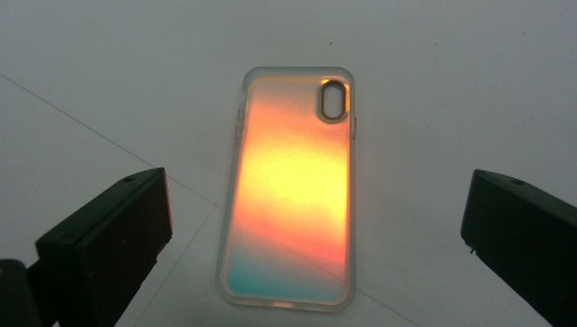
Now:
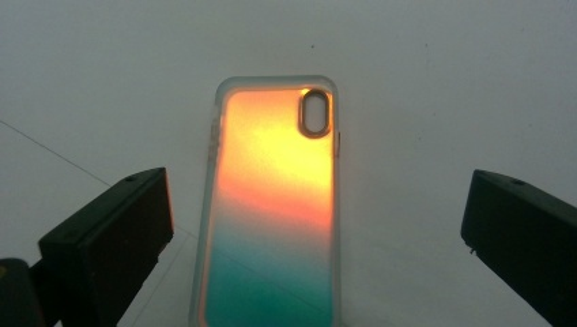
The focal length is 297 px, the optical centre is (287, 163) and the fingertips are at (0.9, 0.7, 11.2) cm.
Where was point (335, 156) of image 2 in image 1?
[351, 137]
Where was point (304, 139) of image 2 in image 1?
[322, 124]
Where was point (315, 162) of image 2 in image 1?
[333, 144]
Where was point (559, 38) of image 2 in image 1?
[559, 42]
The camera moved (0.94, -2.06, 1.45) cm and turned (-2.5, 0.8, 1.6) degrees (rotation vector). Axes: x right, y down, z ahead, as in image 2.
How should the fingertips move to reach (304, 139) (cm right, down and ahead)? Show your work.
In image 1: (322, 124)
Lens distortion: small
Without the rotation = (322, 124) rotated by (2.5, -0.8, -1.6) degrees = (317, 110)
Parallax in y = 110 - 139 = -29 px
Pixels from centre = 110 - 163 = -53 px
Depth = (focal length · move down - pixels from centre · move ahead) / parallax = (297 · (-2.06) - (-53) · 1.45) / (-29) = (-611.82 - (-76.85)) / (-29) = -534.97 / (-29) = 18.4 cm
Right of the camera = (x - centre x) · depth / focal length = (304 - 287) · 18.4 / 297 = 1.1 cm
Down from the camera = (y - centre y) · depth / focal length = (139 - 163) · 18.4 / 297 = -1.5 cm
Offset = (right, down, depth) - fingertips = (1.1, -1.5, 18.4) - (0.9, 0.7, 11.2) = (0.2, -2.2, 7.2) cm
Between the fingers? no
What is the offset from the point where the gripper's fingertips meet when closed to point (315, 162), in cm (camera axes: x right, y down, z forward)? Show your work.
In image 1: (333, 144)
Lens distortion: small
Without the rotation = (333, 144) rotated by (2.5, -0.8, -1.6) degrees = (328, 130)
Parallax in y = 130 - 162 = -32 px
Pixels from centre = 130 - 163 = -33 px
Depth = (focal length · move down - pixels from centre · move ahead) / parallax = (297 · (-2.06) - (-33) · 1.45) / (-32) = (-611.82 - (-47.85)) / (-32) = -563.97 / (-32) = 17.6 cm
Right of the camera = (x - centre x) · depth / focal length = (315 - 287) · 17.6 / 297 = 1.7 cm
Down from the camera = (y - centre y) · depth / focal length = (162 - 163) · 17.6 / 297 = -0.1 cm
Offset = (right, down, depth) - fingertips = (1.7, -0.1, 17.6) - (0.9, 0.7, 11.2) = (0.8, -0.8, 6.4) cm
Between the fingers? no
